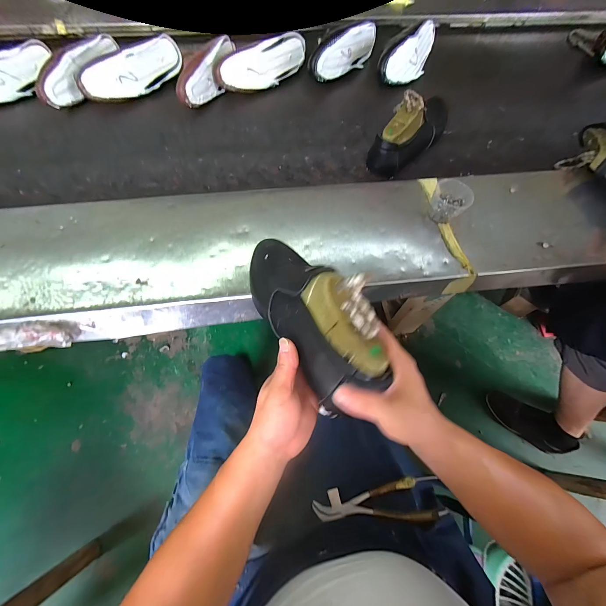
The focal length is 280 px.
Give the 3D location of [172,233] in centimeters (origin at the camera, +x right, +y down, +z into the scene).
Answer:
(-22.4, -11.9, 48.1)

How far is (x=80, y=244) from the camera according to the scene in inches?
18.36

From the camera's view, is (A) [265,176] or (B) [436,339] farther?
(B) [436,339]

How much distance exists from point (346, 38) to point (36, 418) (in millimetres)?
1515

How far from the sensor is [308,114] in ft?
2.257

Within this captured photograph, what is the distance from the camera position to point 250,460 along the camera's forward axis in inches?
11.46

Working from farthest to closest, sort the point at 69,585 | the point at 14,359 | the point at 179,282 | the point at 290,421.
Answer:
1. the point at 14,359
2. the point at 69,585
3. the point at 179,282
4. the point at 290,421

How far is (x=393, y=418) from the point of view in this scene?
262 mm

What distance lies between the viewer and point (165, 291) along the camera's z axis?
437mm

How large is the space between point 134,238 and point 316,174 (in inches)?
15.05

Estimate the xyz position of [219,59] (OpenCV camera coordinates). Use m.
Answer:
(-0.200, -0.588, 0.679)

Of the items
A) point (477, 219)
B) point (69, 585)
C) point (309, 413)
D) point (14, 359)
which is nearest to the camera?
point (309, 413)

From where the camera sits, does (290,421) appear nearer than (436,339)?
Yes

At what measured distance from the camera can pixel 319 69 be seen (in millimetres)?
691

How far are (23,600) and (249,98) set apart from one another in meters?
1.337

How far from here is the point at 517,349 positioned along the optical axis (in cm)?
113.9

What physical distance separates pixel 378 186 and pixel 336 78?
1.384ft

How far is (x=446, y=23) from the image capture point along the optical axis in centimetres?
90.8

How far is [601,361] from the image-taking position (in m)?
0.711

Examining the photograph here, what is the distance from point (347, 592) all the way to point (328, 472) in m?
0.193

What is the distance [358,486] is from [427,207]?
49.6cm

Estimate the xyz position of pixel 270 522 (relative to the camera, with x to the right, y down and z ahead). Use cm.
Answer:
(-5.1, 34.5, 44.3)

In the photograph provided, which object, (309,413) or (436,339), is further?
(436,339)
